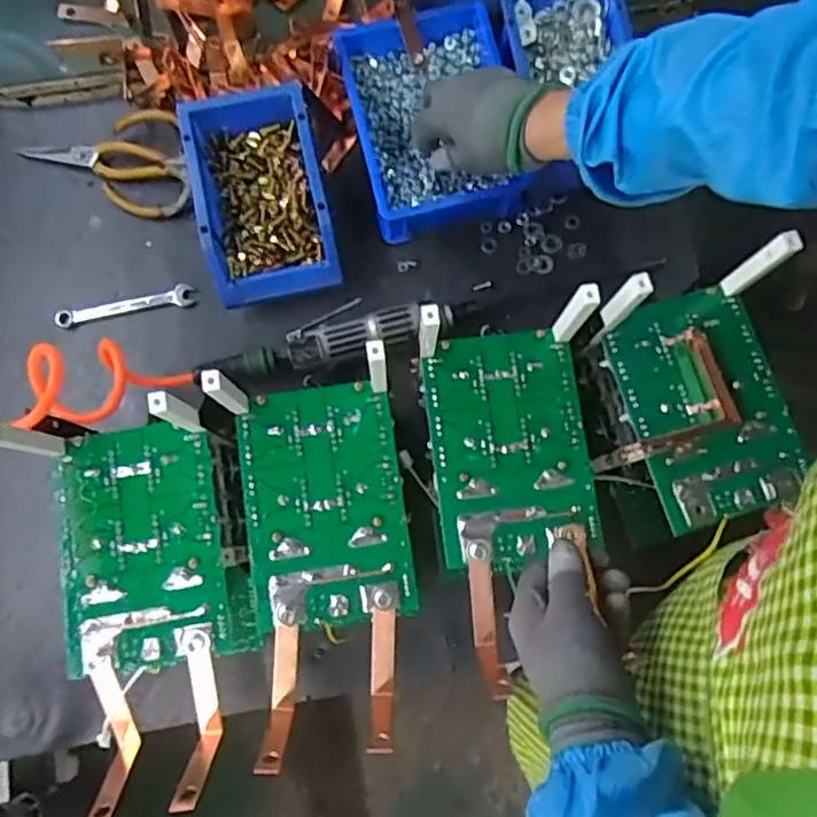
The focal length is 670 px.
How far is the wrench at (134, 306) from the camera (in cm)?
63.3
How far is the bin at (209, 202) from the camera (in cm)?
60.8
